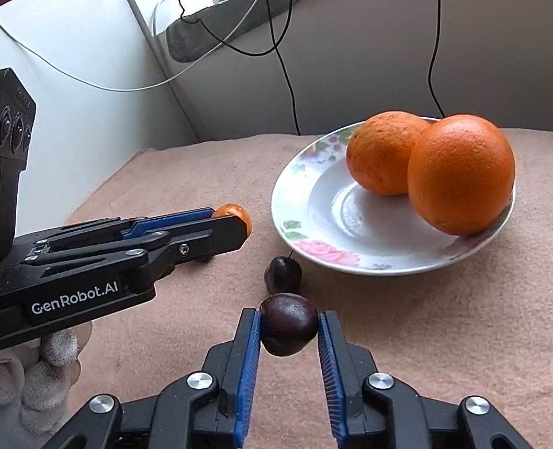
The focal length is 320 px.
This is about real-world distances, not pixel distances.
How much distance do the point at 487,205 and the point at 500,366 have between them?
8.3 cm

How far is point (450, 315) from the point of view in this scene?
157 millimetres

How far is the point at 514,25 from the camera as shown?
26.5 centimetres

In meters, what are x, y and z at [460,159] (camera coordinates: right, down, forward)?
(0.092, -0.034, 0.140)

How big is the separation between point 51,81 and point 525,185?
61.8cm

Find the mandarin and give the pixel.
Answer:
(234, 212)

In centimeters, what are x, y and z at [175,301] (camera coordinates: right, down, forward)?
(-8.1, 6.0, 24.3)

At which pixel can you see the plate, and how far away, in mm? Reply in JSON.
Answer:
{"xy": [334, 215], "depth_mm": 243}

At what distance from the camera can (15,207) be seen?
0.405 ft

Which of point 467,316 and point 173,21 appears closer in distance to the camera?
point 467,316

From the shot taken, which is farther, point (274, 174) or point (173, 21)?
point (173, 21)

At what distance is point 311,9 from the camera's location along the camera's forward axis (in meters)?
0.378

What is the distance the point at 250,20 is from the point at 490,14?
34.5 centimetres

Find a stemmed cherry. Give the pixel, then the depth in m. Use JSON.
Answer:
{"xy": [284, 273], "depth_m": 0.201}

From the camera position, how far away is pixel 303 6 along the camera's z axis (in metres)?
0.379

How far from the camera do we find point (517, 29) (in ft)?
0.869

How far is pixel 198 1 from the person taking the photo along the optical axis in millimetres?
522

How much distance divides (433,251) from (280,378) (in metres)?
0.113

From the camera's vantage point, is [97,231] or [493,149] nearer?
[493,149]

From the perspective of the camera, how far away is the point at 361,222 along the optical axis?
0.232 m
